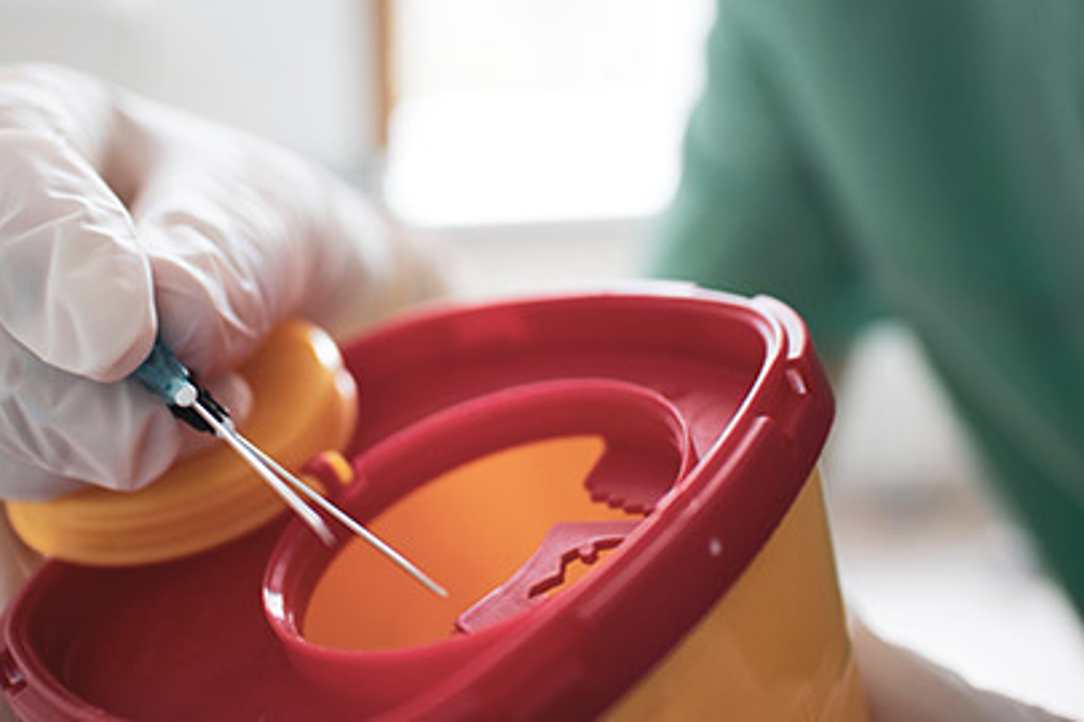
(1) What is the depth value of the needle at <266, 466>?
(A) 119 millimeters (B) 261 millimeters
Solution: B
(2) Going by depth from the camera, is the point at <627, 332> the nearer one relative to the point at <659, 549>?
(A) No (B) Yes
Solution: A
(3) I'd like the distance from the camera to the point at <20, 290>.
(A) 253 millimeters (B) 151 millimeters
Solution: A
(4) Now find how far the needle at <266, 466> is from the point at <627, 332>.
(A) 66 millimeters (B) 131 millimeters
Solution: A
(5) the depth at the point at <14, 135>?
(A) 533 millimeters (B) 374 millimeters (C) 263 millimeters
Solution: C
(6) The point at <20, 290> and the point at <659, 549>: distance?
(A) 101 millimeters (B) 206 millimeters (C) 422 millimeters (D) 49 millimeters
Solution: A
